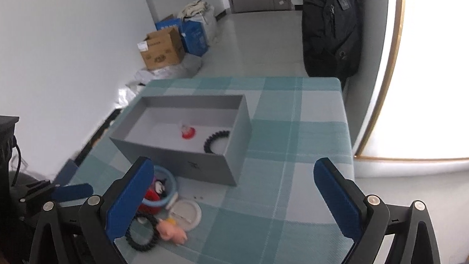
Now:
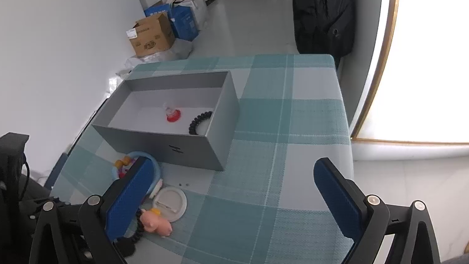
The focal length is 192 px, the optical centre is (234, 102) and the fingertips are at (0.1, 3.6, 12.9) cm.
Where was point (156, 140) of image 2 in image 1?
[174, 156]
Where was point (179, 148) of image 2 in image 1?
[197, 164]
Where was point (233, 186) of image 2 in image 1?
[244, 200]
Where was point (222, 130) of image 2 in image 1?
[236, 150]
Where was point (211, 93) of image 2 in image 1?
[226, 114]
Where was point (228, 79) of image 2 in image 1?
[243, 102]
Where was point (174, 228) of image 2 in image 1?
[189, 237]
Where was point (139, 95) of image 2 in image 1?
[155, 111]
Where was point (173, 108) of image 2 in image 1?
[188, 126]
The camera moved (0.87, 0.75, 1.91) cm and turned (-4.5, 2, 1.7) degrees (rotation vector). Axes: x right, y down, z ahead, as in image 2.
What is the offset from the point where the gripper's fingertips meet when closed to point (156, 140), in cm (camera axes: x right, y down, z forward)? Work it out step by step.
Same point in image 1: (174, 156)
Lens distortion: too large to triangulate
Estimated depth ≈ 17.7 cm
Right of the camera ≈ -7.7 cm
Down from the camera ≈ 3.7 cm
Offset = (right, down, depth) - fingertips = (-7.7, 3.7, 17.7) - (0.1, 3.6, 12.9) = (-7.8, 0.1, 4.8) cm
Between the fingers? no
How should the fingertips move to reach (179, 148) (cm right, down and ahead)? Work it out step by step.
Same point in image 1: (197, 164)
Lens distortion: small
Corrected for the turn = (197, 164) rotated by (4.5, -2, -1.7) degrees = (193, 149)
Disparity in x = 193 - 179 = 14 px
Pixels from centre = 193 - 234 = -41 px
Depth = (focal length · move right - pixels from centre · move ahead) / disparity = (192 · 0.87 - (-41) · 1.91) / 14 = (167.04 - (-78.31)) / 14 = 245.35 / 14 = 17.5 cm
Right of the camera ≈ -5.3 cm
Down from the camera ≈ 4.4 cm
Offset = (right, down, depth) - fingertips = (-5.3, 4.4, 17.5) - (0.1, 3.6, 12.9) = (-5.4, 0.8, 4.6) cm
Between the fingers? no
